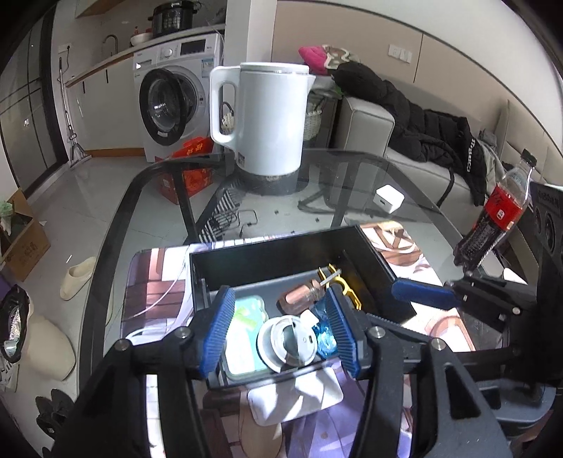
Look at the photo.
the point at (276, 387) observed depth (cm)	16.3
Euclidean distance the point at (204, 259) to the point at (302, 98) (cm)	33.5
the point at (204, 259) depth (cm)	19.1
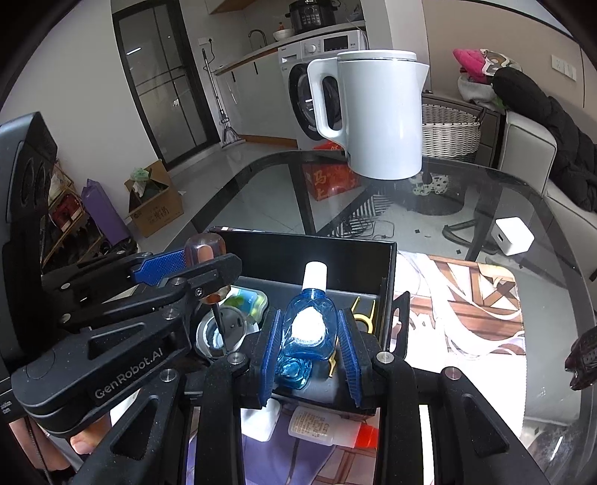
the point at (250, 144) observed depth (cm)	205.4
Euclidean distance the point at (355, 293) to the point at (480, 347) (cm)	13.5
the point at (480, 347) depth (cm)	15.2
